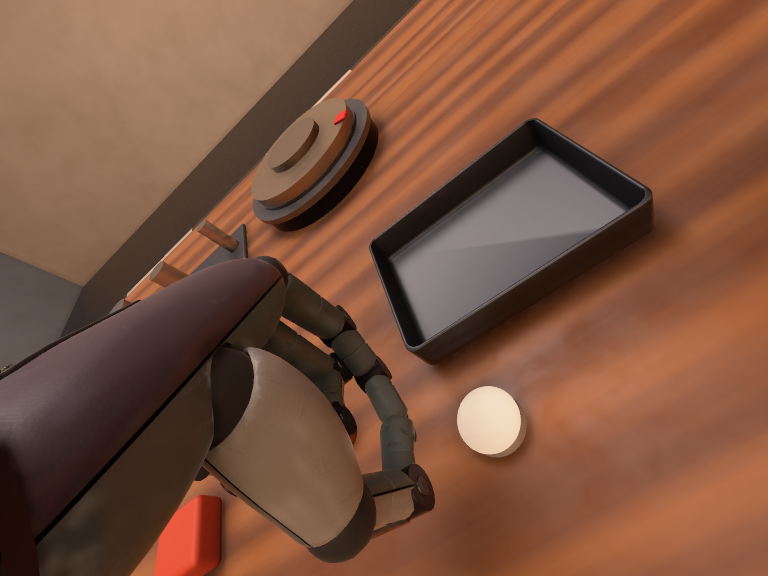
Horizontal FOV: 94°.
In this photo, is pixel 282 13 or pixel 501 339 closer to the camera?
pixel 501 339

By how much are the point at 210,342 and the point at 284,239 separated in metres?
0.408

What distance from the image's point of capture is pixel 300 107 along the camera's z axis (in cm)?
328.9

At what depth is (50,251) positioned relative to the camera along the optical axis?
4777 mm

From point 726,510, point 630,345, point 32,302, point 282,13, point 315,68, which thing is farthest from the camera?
point 32,302

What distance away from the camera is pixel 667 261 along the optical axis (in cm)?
19.1

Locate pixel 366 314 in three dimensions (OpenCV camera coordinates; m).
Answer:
(-0.015, 0.023, 0.308)

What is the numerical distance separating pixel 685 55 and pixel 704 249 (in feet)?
0.528

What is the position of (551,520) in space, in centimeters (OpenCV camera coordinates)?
(7.8, 10.9, 16.7)

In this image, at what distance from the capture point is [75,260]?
495.2cm

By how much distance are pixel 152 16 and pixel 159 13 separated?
0.078 meters

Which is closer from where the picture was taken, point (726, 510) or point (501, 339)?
point (726, 510)

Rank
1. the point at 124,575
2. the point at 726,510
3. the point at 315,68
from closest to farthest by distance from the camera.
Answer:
the point at 124,575 < the point at 726,510 < the point at 315,68

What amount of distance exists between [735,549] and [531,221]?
18.9 cm

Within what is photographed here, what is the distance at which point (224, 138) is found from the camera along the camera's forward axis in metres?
4.522

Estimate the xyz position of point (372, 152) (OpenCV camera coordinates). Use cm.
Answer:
(-1.4, -16.6, 43.7)

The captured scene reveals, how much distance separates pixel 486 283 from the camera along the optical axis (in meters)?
0.248

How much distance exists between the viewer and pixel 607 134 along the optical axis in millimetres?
253

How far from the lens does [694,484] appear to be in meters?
0.146

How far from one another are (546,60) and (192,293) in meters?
0.381

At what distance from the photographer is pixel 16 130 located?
153.30 inches

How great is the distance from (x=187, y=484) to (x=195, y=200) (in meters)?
4.412

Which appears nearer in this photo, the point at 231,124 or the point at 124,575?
the point at 124,575
